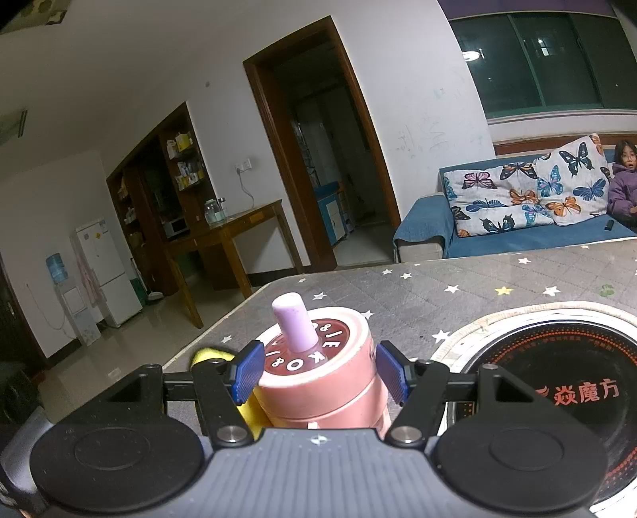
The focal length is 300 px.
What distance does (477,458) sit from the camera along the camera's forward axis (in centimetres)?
4.5

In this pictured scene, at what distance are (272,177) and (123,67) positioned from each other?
7.149ft

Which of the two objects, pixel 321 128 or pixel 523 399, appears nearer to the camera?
pixel 523 399

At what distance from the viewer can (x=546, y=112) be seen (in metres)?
1.642

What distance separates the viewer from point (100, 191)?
372.2cm

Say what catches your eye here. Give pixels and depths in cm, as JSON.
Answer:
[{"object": "grey star-patterned table", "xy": [458, 299], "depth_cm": 39.7}, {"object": "lilac cylindrical bottle", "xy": [295, 323], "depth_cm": 13.3}, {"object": "round black induction cooktop", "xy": [557, 383], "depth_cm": 19.8}]

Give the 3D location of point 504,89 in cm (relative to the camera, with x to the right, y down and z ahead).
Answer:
(165.5, -166.1, 183.9)

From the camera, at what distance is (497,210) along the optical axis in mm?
1435

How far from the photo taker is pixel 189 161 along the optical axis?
307.6 centimetres

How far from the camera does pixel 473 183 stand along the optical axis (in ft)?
5.098

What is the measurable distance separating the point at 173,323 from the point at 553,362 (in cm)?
329.8

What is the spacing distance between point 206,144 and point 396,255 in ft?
7.634

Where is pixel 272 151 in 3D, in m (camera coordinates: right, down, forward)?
(-0.390, -1.077, 2.367)

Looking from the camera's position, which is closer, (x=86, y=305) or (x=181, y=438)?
(x=181, y=438)

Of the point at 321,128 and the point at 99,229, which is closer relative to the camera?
the point at 99,229

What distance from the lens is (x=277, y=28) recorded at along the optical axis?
180.1 centimetres

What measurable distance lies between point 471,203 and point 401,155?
66.3 cm

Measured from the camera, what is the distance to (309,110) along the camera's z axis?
3958mm
